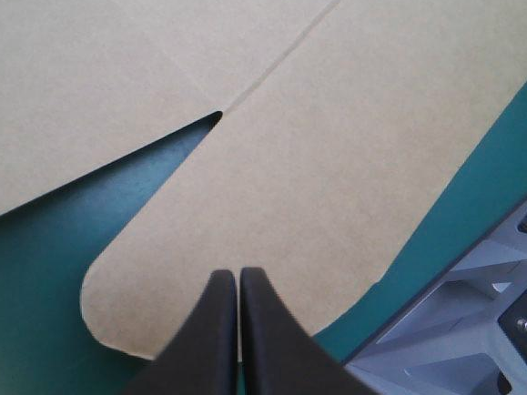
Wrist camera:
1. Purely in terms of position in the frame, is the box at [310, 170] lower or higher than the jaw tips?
higher
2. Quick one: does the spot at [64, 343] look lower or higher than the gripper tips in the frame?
lower
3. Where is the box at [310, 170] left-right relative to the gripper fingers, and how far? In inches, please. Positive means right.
+1.4
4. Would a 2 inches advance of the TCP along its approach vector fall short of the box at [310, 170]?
yes
